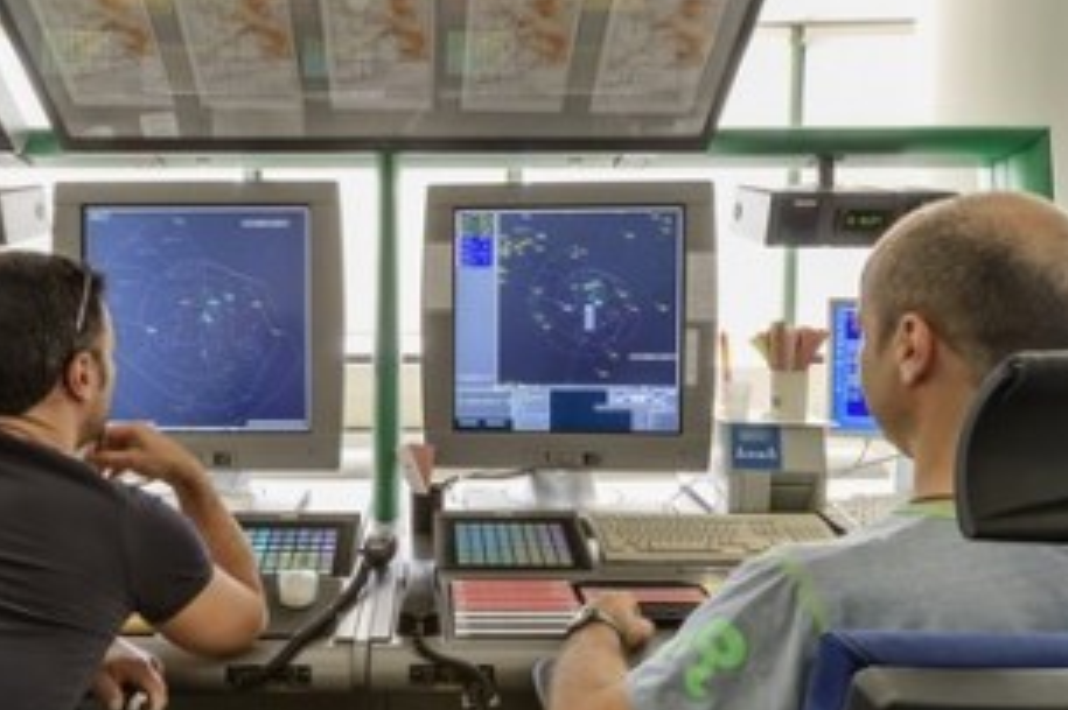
- the flat screen monitor at (569, 327) measured width: 0.52 m.
- longest extent of the black keyboard at (512, 543): 0.24 m.
- length (the keyboard at (698, 536)): 0.38 m.
